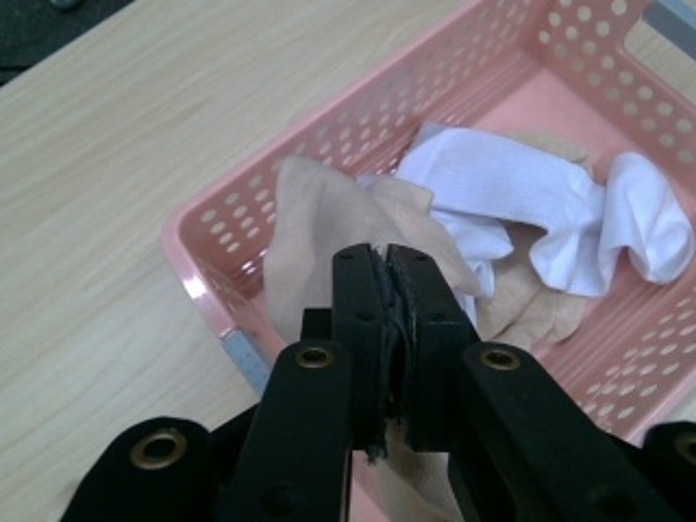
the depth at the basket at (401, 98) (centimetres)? 28.9 centimetres
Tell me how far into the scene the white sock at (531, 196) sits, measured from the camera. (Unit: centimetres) 26.2 centimetres
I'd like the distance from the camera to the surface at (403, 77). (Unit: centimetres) 27.1 centimetres
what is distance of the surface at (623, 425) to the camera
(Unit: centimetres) 20.5 centimetres
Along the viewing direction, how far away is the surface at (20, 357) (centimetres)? 29.5 centimetres
